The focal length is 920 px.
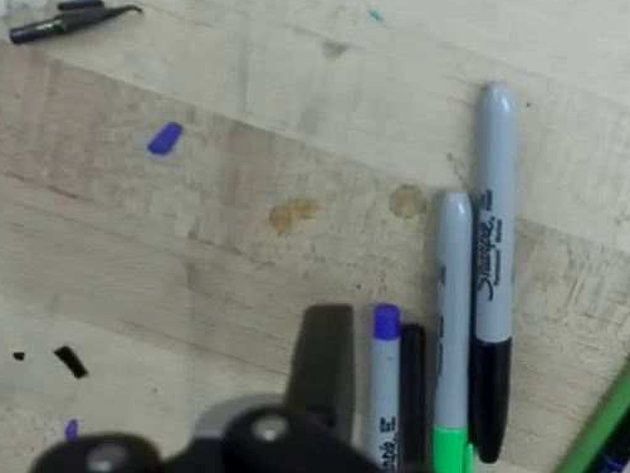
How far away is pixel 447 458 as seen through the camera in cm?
32.6

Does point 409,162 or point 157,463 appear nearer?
point 157,463

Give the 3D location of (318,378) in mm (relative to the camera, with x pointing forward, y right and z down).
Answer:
(129, 1, 20)

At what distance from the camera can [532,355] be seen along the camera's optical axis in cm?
31.6

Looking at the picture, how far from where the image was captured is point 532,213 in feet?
0.973

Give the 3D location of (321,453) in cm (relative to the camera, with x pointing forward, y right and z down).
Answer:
(11.0, 0.1, 2.6)

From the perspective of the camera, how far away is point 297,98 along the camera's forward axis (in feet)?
0.981

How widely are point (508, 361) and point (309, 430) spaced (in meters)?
0.206

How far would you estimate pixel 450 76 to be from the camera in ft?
0.938

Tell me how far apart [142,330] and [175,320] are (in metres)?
0.014

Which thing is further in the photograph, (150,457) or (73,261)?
(73,261)

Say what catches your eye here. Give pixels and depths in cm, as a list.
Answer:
- slim green marker (596, 439): 31.6 cm

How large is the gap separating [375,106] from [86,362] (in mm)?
149

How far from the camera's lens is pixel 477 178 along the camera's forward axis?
296 mm

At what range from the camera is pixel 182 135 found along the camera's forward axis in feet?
1.024

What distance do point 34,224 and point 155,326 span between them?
54 mm

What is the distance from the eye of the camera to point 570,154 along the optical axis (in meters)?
0.287
